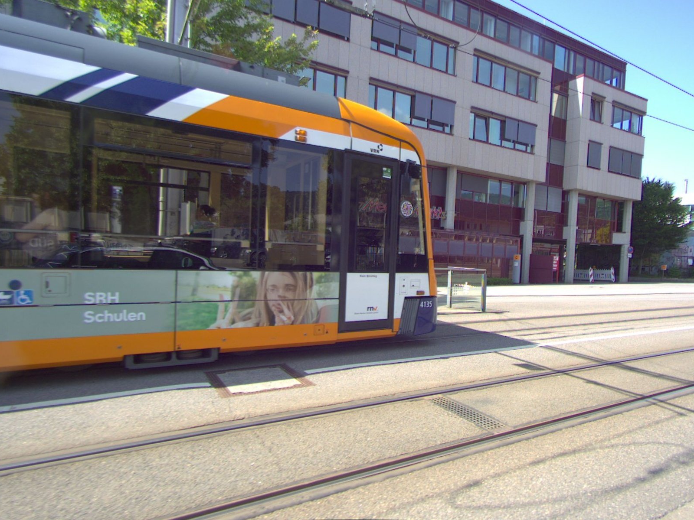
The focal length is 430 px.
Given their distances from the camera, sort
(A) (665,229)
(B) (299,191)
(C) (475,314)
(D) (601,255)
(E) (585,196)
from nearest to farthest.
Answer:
(B) (299,191) < (C) (475,314) < (E) (585,196) < (A) (665,229) < (D) (601,255)

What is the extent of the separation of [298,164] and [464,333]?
3914mm

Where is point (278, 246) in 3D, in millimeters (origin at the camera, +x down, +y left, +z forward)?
(-145, 779, 4877)

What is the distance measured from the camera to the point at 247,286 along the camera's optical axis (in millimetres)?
4761

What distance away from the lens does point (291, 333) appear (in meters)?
5.06

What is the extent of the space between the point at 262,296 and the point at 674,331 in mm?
8147

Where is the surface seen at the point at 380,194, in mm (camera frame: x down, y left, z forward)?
(-1066, -563, 7267)

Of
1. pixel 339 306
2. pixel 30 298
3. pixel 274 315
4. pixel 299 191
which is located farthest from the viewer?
pixel 299 191

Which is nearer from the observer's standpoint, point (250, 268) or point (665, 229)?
point (250, 268)

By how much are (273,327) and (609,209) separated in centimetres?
4007

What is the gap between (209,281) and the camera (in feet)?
15.1

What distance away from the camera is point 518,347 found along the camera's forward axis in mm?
6210

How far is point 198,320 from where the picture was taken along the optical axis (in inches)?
179

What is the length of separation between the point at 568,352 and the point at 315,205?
14.1 ft

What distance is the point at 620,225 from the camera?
3667cm

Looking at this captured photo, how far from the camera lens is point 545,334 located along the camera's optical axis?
729 cm

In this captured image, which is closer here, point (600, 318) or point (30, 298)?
point (30, 298)

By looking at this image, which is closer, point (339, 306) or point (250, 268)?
point (250, 268)

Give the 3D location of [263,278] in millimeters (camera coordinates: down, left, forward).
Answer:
(201, 951, 4885)

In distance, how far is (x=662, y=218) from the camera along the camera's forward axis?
38.3 m

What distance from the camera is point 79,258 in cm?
413

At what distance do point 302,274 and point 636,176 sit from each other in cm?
4078

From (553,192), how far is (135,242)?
113 feet
